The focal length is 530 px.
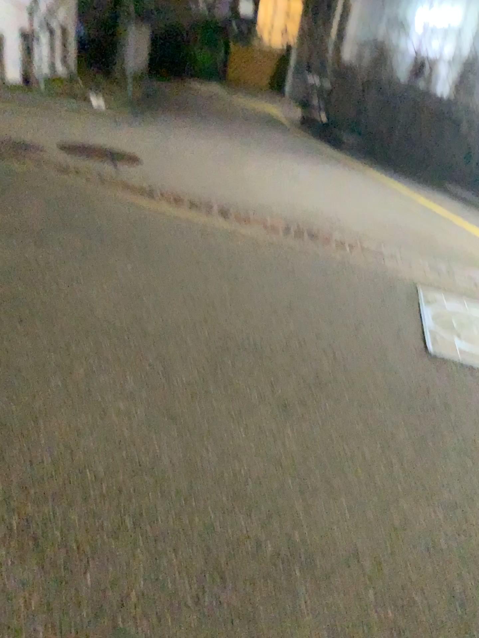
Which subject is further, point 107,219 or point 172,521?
point 107,219

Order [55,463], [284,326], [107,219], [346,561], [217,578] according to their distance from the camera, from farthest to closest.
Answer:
1. [107,219]
2. [284,326]
3. [55,463]
4. [346,561]
5. [217,578]

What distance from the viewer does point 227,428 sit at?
8.03 feet

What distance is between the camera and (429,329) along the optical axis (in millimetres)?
3797

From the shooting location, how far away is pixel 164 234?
461 cm

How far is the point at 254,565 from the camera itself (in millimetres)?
1818

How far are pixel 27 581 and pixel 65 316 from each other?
1.67 m

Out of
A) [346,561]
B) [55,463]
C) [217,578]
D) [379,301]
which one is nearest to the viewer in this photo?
[217,578]

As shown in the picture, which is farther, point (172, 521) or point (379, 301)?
point (379, 301)

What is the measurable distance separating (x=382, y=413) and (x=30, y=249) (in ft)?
8.69

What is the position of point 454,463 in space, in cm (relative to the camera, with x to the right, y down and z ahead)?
(103, 73, 253)

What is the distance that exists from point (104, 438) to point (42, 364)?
24.3 inches

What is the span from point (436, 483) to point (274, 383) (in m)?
0.93

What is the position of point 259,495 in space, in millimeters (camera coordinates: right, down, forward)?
(83, 735, 2113)

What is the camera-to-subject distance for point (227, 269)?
4.18 m

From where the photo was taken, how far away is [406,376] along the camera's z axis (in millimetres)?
3193

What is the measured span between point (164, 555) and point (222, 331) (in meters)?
1.64

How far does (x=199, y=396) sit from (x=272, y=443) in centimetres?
45

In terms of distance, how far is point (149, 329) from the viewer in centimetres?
311

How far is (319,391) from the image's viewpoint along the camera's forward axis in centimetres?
288

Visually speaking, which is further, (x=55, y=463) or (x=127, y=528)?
(x=55, y=463)

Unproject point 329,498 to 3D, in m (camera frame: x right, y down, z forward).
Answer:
(0.37, 0.77, 2.17)

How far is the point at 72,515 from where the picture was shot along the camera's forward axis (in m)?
1.85
